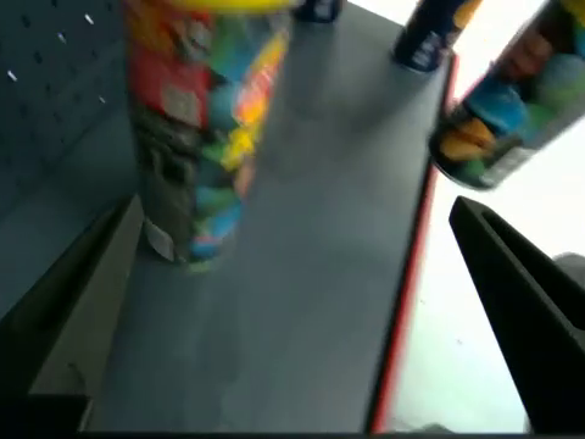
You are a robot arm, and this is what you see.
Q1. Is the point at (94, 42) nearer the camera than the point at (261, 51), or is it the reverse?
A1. the point at (261, 51)

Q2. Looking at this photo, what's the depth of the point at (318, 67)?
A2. 45.7 centimeters

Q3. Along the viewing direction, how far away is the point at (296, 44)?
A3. 47.6 centimeters

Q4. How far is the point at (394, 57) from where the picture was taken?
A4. 49.5 centimeters

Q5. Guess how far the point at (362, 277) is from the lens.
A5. 31.4 centimeters

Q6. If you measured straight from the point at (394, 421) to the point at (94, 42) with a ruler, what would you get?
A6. 35.2 centimeters

